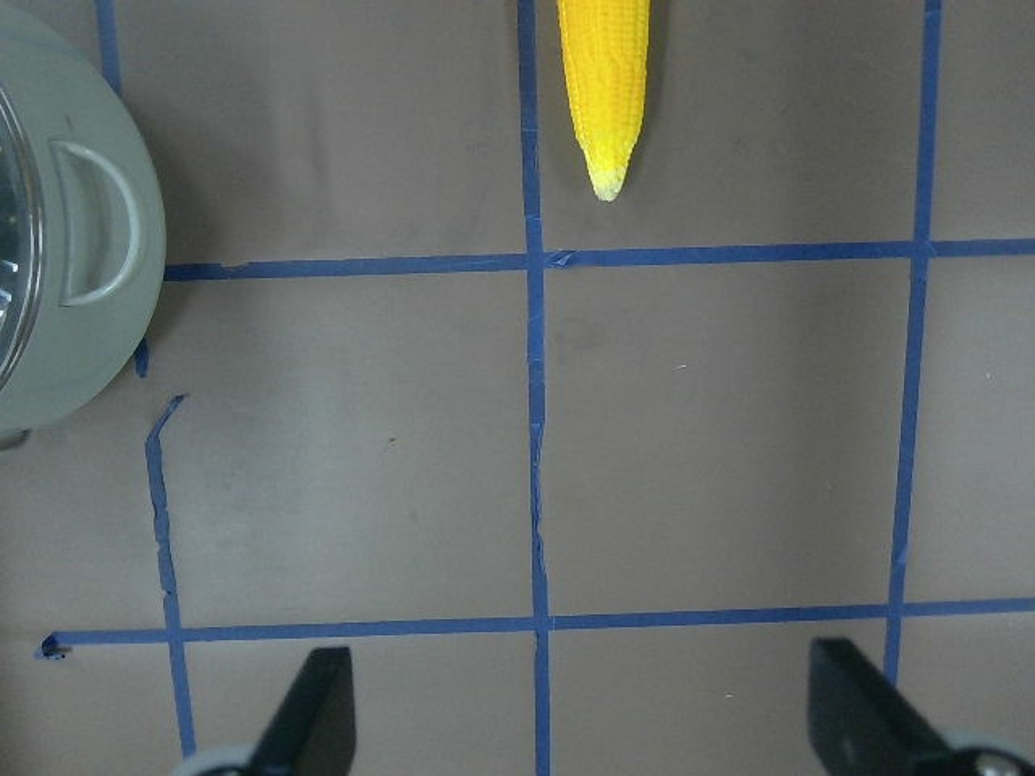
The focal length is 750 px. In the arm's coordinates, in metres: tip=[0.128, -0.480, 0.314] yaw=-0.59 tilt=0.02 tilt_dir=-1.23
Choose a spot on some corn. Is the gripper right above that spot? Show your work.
Corn: pixel (607, 84)
Where the gripper would land: (536, 424)
Offset right in the image ≈ 0.040 m
Offset up in the image ≈ 0.190 m
Image right, in the arm's axes = (cos(yaw), sin(yaw)) = (cos(-0.59), sin(-0.59)) = (0.831, -0.556)
Image up, in the arm's axes = (-sin(yaw), cos(yaw)) = (0.556, 0.831)
Move = offset right * image right + offset up * image up = 0.040 * (0.831, -0.556) + 0.190 * (0.556, 0.831) = (0.139, 0.136) m
Goal = tip + move = (0.128, -0.480) + (0.139, 0.136) = (0.267, -0.344) m
Distance to move = sqrt(0.139^2 + 0.136^2) = 0.194 m
Lined up (within 0.02 m)? 0.194 >= 0.02, so no
